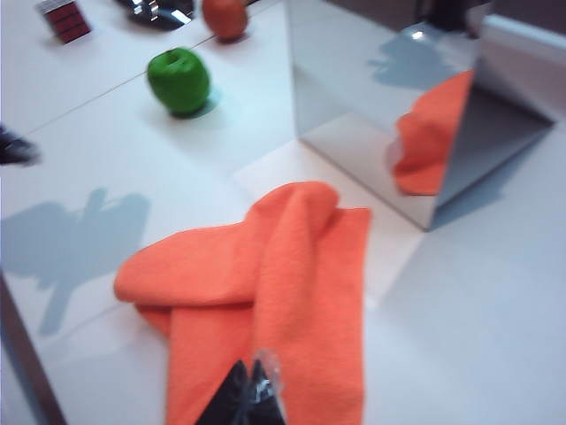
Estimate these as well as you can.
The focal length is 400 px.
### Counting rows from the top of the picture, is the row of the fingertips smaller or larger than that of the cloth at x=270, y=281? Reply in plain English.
The row number is larger for the fingertips.

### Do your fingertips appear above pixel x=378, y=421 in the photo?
Yes.

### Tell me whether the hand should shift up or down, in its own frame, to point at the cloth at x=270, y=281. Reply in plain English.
Go down.

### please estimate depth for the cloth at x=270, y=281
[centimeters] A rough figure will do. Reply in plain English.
It's roughly 32 cm from the lens.

